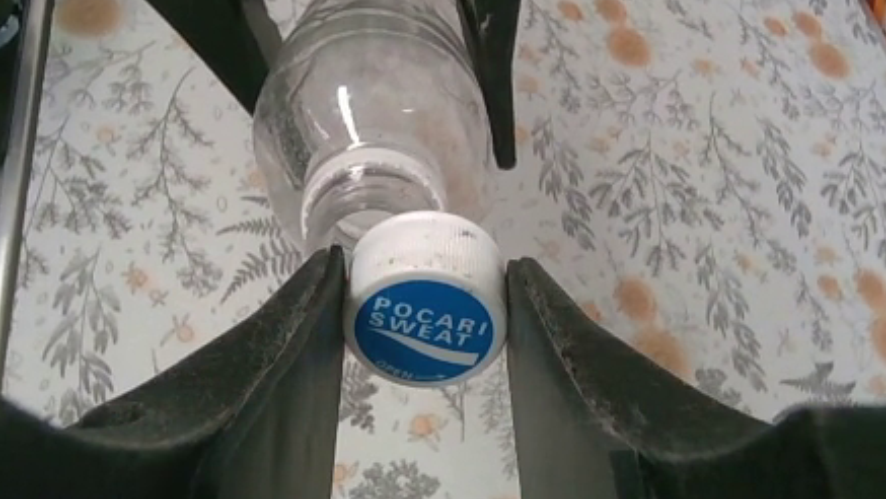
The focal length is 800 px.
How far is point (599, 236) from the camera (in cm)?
54.6
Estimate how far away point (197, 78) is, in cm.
52.6
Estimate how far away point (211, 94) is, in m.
0.522
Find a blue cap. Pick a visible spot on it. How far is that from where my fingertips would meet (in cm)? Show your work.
Where the fingertips would meet: pixel (426, 274), depth: about 14.9 cm
Blue cap: pixel (426, 315), depth: about 13.6 cm
Forward = object depth - fingertip depth = 13.6 - 14.9 = -1.3 cm
Right of the fingertips: about 0.0 cm
Down from the fingertips: about 0.5 cm
Straight-line distance = sqrt(forward^2 + right^2 + down^2) = sqrt((-1.3)^2 + 0.0^2 + 0.5^2) = 1.4 cm
